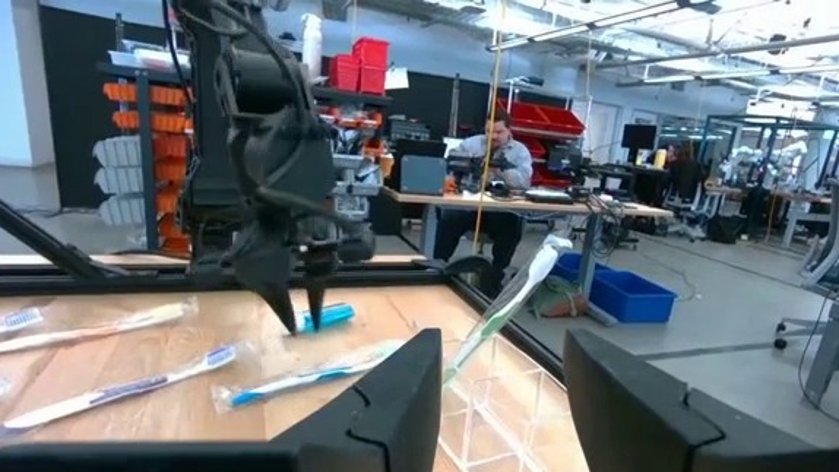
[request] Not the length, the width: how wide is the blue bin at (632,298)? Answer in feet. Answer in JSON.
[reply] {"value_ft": 2}
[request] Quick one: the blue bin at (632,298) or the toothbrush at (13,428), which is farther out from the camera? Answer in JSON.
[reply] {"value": "blue bin"}
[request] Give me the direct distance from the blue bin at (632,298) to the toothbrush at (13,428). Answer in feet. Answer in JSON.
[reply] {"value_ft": 10}
